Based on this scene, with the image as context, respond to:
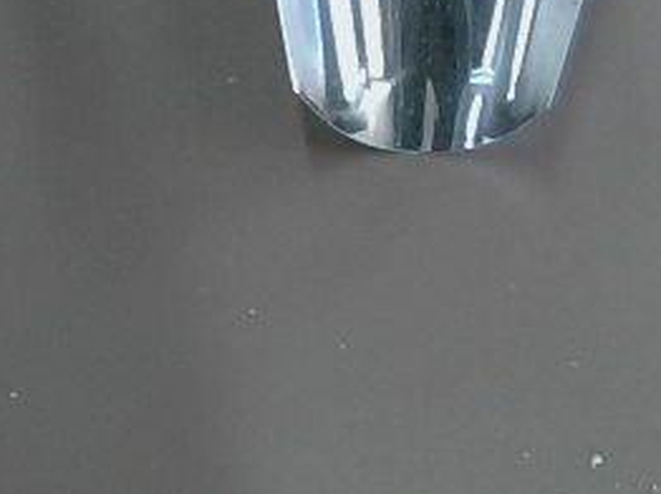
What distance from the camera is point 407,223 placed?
0.32 meters

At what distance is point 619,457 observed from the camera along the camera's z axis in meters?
0.32

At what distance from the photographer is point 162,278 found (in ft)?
1.06

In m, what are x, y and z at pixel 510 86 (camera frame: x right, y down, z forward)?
(0.047, -0.042, 0.305)

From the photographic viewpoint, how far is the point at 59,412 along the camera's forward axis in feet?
1.06

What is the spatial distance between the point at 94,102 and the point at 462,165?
0.10m

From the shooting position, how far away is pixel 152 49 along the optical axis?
32.4cm

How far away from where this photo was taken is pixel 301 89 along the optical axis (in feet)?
1.00

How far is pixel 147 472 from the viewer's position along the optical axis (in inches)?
12.75

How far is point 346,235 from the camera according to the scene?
1.058 ft

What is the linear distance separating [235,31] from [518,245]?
0.322 ft

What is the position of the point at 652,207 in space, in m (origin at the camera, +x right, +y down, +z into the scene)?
(0.089, -0.011, 0.320)

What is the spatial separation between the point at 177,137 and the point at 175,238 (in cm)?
2.8

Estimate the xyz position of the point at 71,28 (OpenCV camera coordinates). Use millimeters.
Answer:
(-72, -61, 325)

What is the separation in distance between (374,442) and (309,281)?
48mm

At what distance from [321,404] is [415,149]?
0.245ft

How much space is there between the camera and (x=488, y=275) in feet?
1.05

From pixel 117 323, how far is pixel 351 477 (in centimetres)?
7.8
